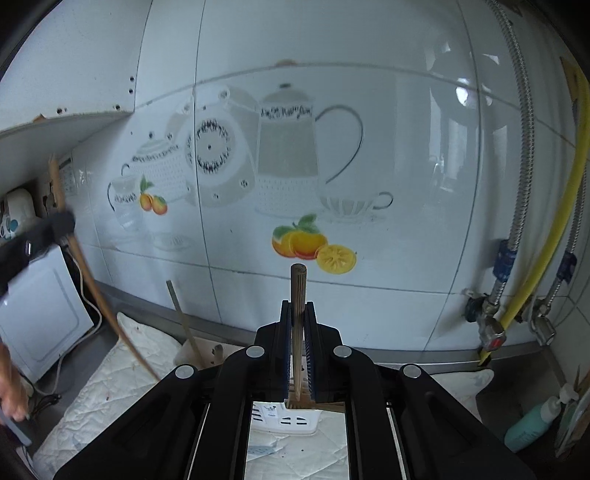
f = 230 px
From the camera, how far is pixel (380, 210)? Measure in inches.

The camera sees pixel (380, 210) at a depth of 8.8 in.

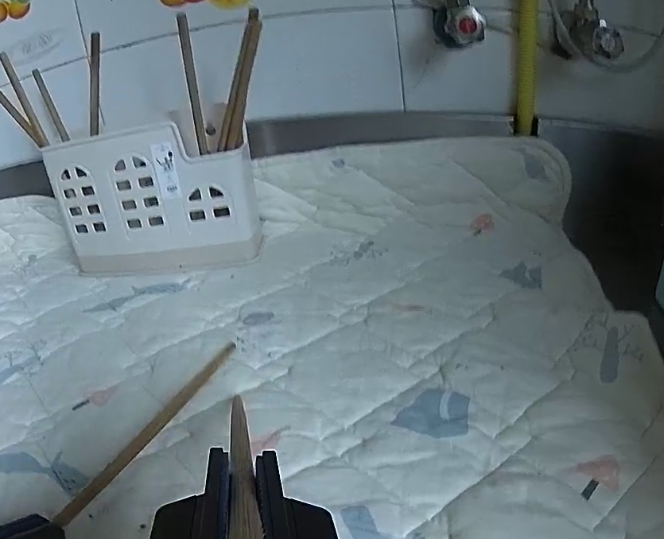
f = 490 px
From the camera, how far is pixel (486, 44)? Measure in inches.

The camera sees pixel (486, 44) at a depth of 17.2 in.

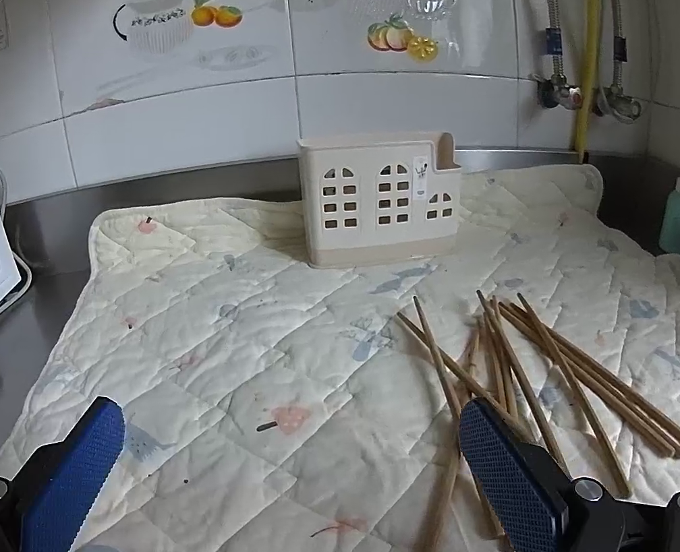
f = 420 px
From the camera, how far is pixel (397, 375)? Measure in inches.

The camera sees pixel (397, 375) at a depth of 12.4 in.

